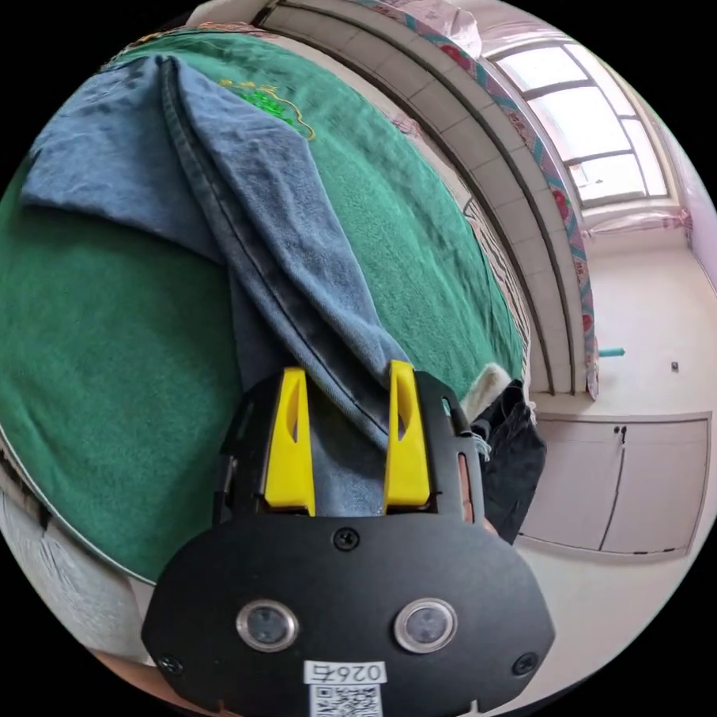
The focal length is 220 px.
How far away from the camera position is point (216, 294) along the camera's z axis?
0.179m

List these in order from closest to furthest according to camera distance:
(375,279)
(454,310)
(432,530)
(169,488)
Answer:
(432,530), (169,488), (375,279), (454,310)

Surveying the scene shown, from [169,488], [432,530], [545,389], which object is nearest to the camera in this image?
[432,530]

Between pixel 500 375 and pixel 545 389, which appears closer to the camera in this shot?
pixel 500 375

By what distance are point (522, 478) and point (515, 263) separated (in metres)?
1.447

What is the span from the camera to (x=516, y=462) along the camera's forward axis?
0.391m

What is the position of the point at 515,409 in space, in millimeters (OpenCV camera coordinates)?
(283, 89, 336)

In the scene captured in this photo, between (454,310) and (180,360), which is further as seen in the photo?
(454,310)

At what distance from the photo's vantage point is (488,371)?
1.296ft

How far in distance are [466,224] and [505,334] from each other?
327mm

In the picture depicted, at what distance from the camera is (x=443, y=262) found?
42.2cm

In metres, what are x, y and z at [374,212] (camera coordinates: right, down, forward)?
(0.025, -0.227, 0.304)

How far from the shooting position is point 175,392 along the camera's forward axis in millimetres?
151

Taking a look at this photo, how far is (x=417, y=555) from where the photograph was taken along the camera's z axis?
0.128 ft

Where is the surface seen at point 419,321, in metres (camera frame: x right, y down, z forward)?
(0.098, -0.060, 0.349)

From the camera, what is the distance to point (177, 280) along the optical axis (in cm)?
15.8

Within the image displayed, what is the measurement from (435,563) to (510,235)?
65.43 inches

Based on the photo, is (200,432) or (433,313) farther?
(433,313)

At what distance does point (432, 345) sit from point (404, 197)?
29.3 centimetres

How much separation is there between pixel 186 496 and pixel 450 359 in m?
0.431

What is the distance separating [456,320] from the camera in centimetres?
42.1

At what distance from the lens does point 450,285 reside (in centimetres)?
42.6

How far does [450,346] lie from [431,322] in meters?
0.068
